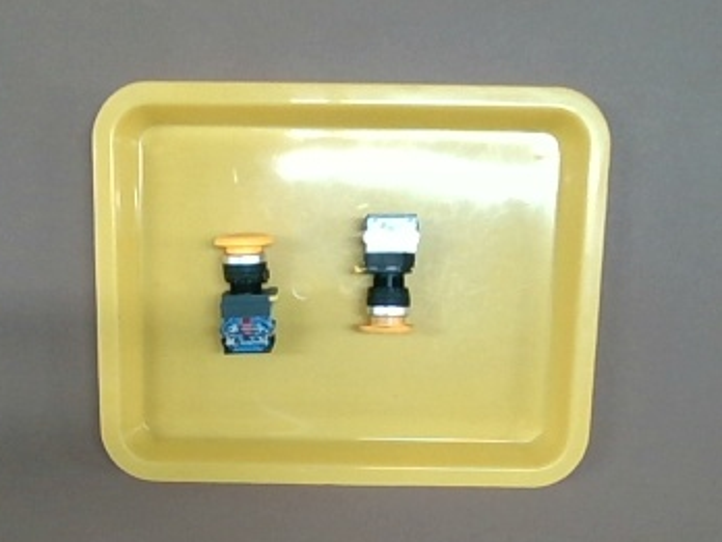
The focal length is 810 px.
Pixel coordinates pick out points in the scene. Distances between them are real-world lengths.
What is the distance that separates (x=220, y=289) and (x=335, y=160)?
0.12 m

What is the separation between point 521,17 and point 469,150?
91 millimetres

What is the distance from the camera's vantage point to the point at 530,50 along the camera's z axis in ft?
1.82

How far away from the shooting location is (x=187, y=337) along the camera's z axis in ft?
1.82

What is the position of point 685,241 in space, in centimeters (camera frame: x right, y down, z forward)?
(22.0, -1.8, 56.7)

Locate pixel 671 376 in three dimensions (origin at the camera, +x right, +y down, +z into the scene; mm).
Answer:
(216, 75, 571)

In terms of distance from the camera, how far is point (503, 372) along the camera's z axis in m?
0.57

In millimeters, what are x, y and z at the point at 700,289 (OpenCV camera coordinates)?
(232, 14, 569)

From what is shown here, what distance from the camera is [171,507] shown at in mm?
558

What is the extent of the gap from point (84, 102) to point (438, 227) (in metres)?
0.25

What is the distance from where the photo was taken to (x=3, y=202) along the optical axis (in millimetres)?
544

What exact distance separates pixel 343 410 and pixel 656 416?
0.22 m

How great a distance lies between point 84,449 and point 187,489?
8.0 centimetres

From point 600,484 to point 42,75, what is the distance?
0.48 m

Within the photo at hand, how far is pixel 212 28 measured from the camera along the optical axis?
54.5 cm

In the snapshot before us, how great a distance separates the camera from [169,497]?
0.56 metres

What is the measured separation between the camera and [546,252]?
564 mm

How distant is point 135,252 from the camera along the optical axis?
546 millimetres
